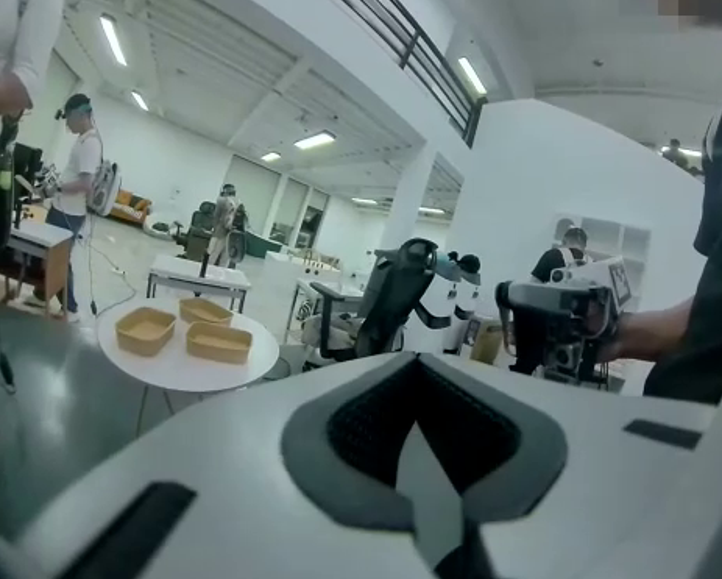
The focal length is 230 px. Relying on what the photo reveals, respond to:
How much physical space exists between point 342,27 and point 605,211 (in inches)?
117.09

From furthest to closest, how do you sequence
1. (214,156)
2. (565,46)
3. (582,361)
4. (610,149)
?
(214,156), (565,46), (610,149), (582,361)

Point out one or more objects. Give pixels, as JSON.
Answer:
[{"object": "containers", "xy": [144, 330]}]

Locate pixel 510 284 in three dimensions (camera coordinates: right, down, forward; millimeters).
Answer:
(151, 0, 211)

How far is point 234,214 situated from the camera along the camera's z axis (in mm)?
3114

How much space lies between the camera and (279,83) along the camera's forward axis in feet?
6.684

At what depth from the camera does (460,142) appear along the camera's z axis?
255.1 cm

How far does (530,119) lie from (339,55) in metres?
2.536

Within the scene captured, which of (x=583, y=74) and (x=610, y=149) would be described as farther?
(x=583, y=74)

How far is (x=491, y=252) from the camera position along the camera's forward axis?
7.872 ft

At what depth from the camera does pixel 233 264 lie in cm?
341.3

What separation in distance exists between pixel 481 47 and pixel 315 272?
208.98 inches

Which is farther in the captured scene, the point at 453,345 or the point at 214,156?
the point at 214,156

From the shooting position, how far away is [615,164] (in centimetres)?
130.6

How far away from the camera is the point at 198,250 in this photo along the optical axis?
130.98 inches

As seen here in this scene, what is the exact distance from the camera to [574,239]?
1.597 metres

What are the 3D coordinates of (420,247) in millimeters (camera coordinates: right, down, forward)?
(313, -222, 1221)

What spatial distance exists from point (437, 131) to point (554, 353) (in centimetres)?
283.9
